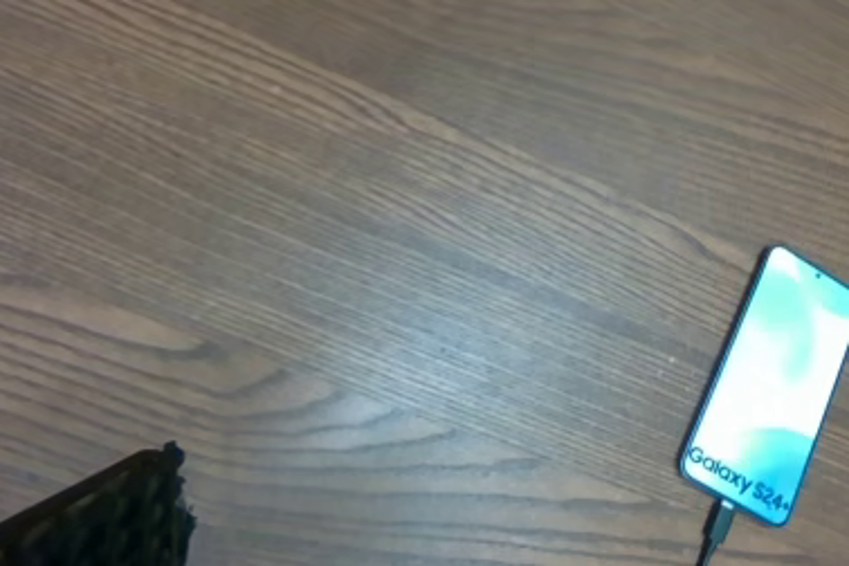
1. you're the gripper. is the phone less than 0.5 metres from your fingertips?
A) Yes
B) No
A
